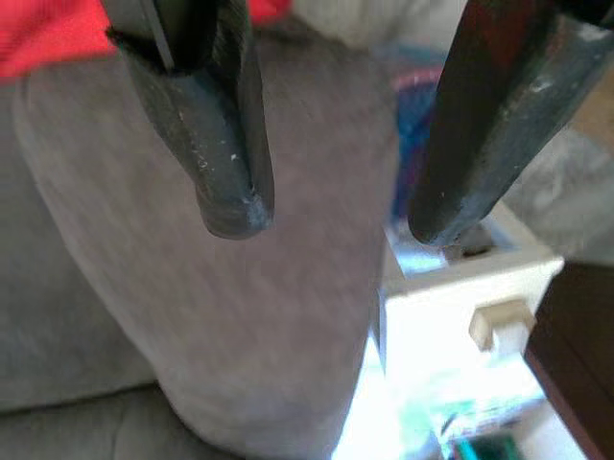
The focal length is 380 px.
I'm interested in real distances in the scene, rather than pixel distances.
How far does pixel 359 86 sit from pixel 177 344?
25.9 cm

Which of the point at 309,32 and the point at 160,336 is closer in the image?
the point at 309,32

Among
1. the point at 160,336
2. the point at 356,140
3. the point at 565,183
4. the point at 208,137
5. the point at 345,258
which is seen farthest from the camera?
the point at 565,183

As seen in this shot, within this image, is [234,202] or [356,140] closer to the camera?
[234,202]

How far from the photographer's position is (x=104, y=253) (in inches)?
10.53

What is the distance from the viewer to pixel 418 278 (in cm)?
70.5

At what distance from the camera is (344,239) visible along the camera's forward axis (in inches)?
10.26

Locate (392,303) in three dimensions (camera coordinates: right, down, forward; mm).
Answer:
(153, 127, 687)

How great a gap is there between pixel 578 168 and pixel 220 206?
1212 millimetres

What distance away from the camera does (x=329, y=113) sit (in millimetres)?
212

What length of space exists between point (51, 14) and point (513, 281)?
0.770 meters

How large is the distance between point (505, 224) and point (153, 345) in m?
0.720

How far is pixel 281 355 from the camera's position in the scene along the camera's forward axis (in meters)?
0.335

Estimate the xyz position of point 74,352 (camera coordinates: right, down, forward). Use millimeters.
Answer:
(-302, 154, 487)

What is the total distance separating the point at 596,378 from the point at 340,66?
1.056 metres

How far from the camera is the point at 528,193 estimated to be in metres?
1.047

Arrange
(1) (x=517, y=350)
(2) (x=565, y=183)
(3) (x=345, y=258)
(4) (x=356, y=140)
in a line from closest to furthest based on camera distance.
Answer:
(4) (x=356, y=140)
(3) (x=345, y=258)
(1) (x=517, y=350)
(2) (x=565, y=183)

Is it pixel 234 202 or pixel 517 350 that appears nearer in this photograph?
pixel 234 202

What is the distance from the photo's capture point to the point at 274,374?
14.19 inches

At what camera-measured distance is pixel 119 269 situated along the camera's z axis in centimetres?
27.5

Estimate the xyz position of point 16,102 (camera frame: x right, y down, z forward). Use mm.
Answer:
(-182, -82, 235)

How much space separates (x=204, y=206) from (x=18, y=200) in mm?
355

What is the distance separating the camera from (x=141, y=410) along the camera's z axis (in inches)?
22.27
